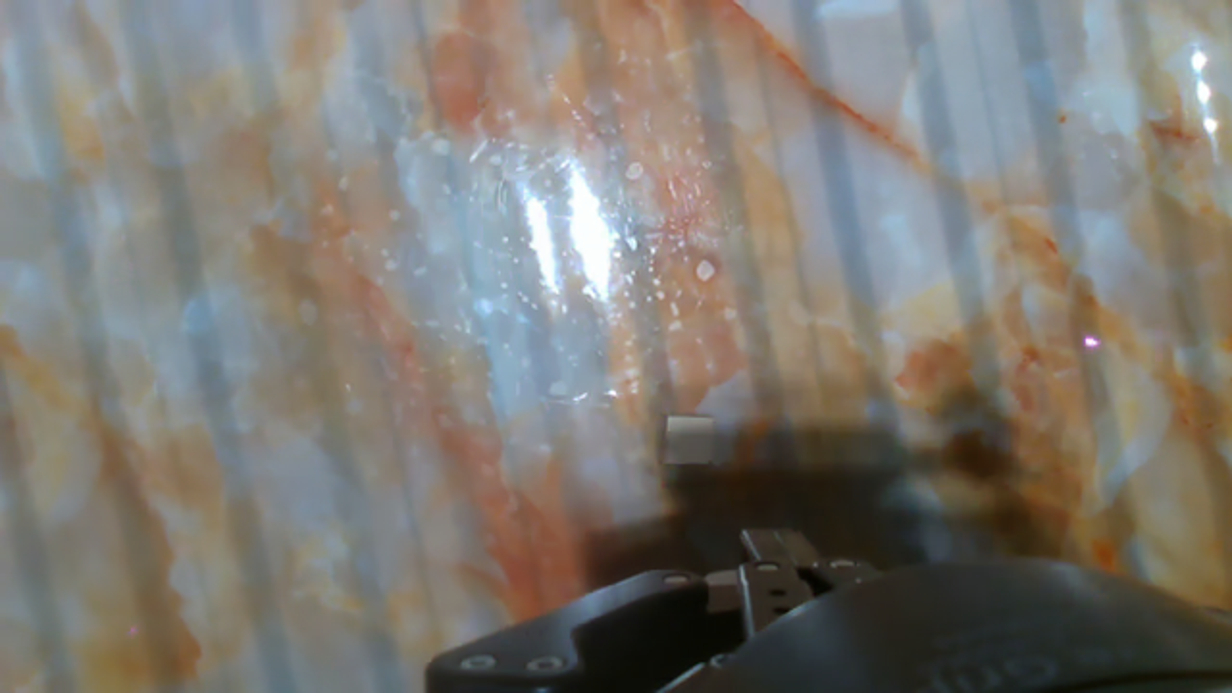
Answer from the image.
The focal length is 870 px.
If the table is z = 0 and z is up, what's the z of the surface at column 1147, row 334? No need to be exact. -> 0 cm
